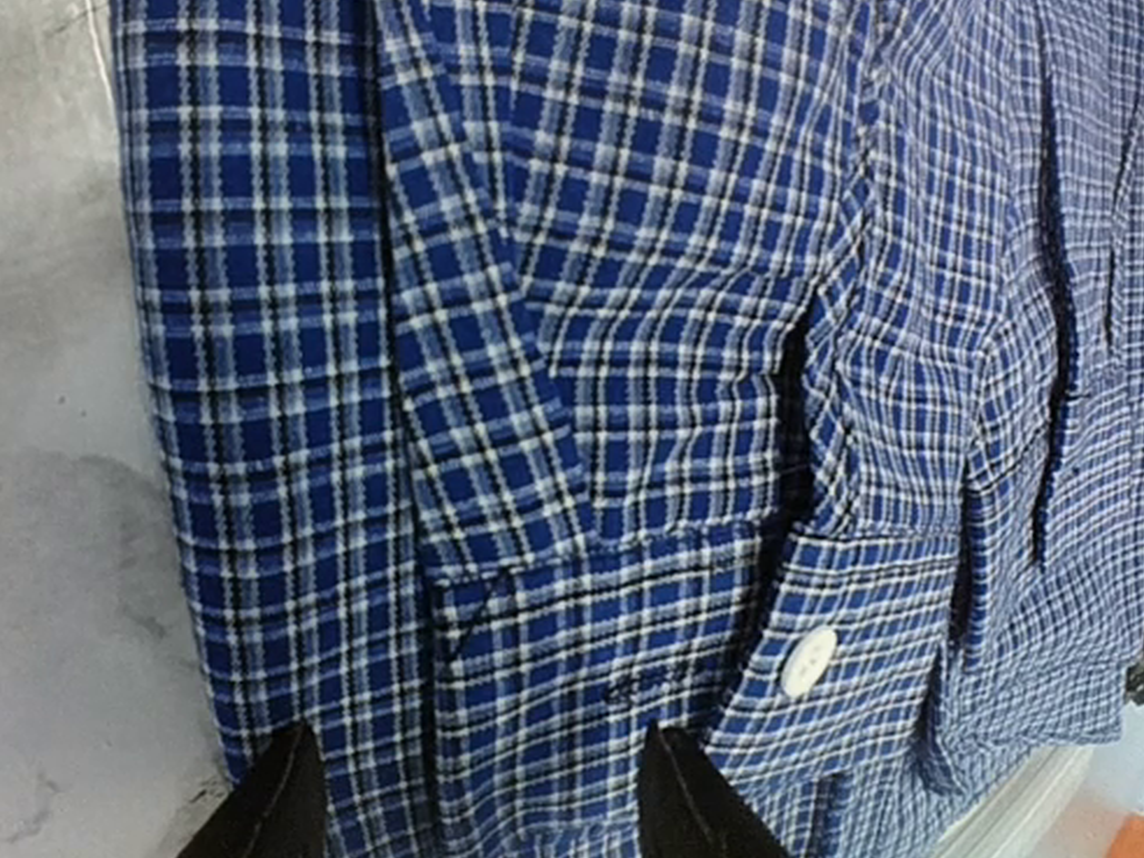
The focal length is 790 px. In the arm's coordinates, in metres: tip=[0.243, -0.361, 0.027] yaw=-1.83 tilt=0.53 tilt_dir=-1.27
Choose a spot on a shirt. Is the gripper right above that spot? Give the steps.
Shirt: pixel (642, 177)
Where the gripper would land: (465, 750)
Error right in the picture ≈ 0.022 m
Error up in the picture ≈ 0.074 m
Picture right, in the arm's axes = (cos(yaw), sin(yaw)) = (cos(-1.83), sin(-1.83)) = (-0.256, -0.967)
Picture up, in the arm's axes = (-sin(yaw), cos(yaw)) = (0.967, -0.256)
Move = error right × picture right + error up × picture up = 0.022 × (-0.256, -0.967) + 0.074 × (0.967, -0.256) = (0.066, -0.040) m
New position = tip + move = (0.243, -0.361) + (0.066, -0.040) = (0.309, -0.401) m
Distance to move = √(0.066² + (-0.040)²) = 0.077 m
Lined up (within 0.02 m)? 0.077 ≥ 0.02, so no
